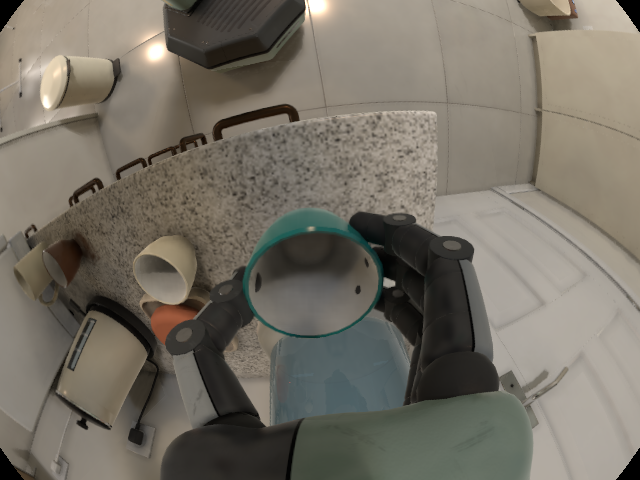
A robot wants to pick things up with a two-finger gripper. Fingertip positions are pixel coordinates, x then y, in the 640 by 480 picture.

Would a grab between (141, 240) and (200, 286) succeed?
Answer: Yes

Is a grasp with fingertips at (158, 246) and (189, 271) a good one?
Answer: No

